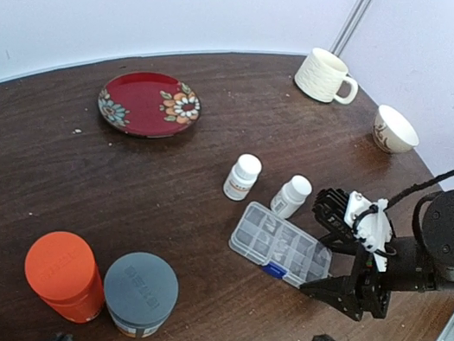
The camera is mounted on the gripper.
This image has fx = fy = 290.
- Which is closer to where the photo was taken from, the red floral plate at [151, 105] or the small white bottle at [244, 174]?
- the small white bottle
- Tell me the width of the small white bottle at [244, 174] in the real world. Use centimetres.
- 3.1 centimetres
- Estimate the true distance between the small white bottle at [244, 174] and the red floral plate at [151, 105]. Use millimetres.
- 196 millimetres
